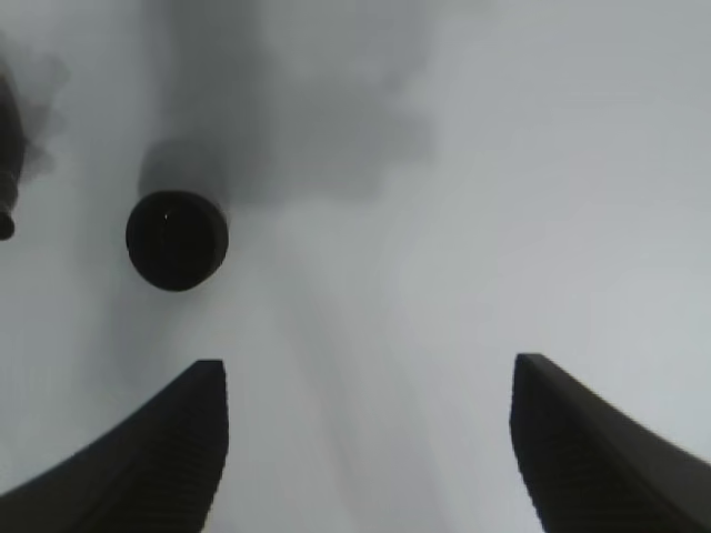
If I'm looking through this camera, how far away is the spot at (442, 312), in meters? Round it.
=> 0.28 meters
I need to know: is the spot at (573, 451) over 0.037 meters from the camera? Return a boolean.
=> true
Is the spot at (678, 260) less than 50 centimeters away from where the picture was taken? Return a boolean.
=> true
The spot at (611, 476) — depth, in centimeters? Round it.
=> 8 centimeters
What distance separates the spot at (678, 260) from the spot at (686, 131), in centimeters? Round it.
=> 6 centimeters
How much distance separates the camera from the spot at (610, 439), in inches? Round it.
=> 3 inches
